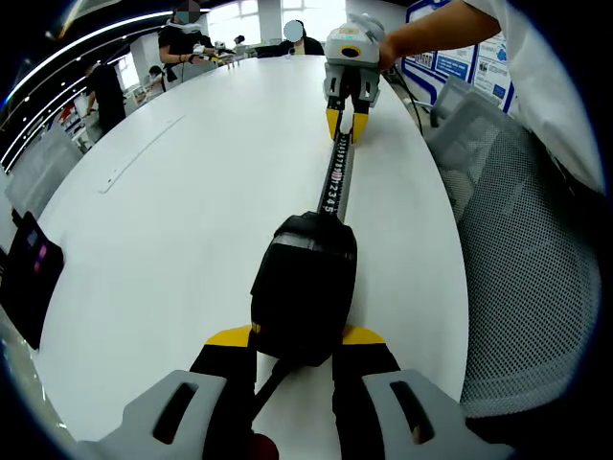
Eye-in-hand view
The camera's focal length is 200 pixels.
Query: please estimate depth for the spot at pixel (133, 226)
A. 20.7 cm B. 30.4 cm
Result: A
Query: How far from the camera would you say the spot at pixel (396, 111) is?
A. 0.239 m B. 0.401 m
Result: B
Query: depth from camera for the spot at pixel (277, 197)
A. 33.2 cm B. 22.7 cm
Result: B
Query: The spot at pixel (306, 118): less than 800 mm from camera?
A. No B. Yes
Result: B
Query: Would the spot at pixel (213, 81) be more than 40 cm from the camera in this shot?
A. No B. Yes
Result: B
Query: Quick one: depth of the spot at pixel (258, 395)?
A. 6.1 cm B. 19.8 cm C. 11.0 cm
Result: C
